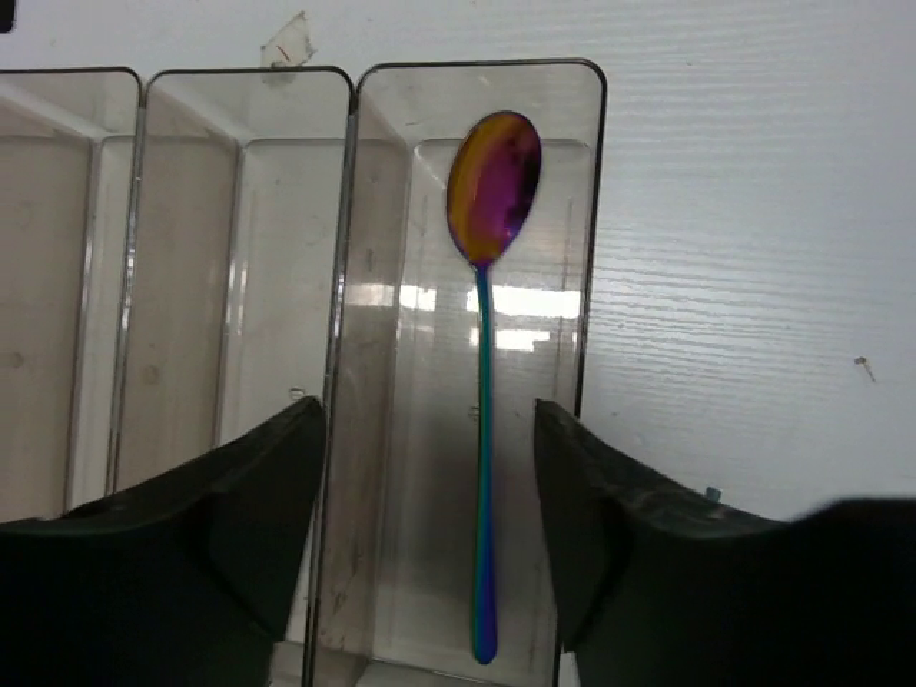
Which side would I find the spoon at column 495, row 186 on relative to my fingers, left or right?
right
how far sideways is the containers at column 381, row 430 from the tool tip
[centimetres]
2 centimetres left
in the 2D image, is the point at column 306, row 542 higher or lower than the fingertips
lower
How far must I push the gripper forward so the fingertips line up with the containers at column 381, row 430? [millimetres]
39 millimetres
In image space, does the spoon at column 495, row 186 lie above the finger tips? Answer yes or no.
yes
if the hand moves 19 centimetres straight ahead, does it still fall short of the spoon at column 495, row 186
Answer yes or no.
no
